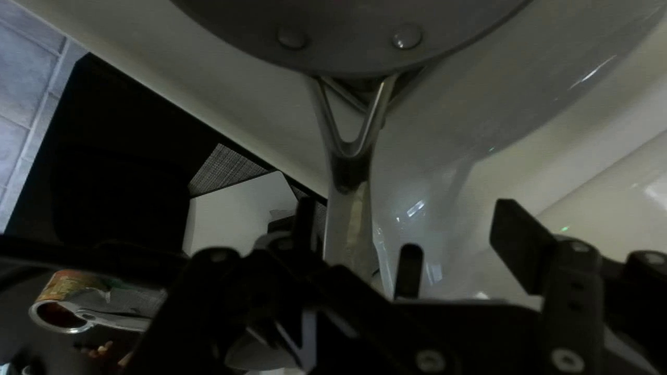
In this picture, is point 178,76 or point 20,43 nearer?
point 178,76

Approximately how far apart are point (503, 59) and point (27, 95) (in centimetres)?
139.0

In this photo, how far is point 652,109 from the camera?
0.868ft

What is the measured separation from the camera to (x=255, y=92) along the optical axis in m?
0.259

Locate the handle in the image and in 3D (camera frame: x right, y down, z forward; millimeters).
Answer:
(350, 224), at (7, 18, 188)

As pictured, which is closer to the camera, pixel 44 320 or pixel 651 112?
pixel 651 112

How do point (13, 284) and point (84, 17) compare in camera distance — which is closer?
point (84, 17)

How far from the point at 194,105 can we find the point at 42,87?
120.6cm

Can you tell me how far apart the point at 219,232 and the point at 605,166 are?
46.5 cm

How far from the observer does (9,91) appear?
3.747ft

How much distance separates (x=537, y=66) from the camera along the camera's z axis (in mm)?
249

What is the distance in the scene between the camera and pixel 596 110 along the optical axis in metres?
0.265

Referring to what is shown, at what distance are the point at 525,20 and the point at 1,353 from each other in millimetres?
1031

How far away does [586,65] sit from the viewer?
24.7cm

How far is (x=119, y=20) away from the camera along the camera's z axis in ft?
0.743

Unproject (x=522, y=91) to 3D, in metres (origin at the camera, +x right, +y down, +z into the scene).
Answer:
(0.126, -0.066, 0.259)

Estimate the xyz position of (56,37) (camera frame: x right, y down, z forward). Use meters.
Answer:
(-0.773, -0.420, 1.059)

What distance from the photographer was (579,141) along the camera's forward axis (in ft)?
0.921
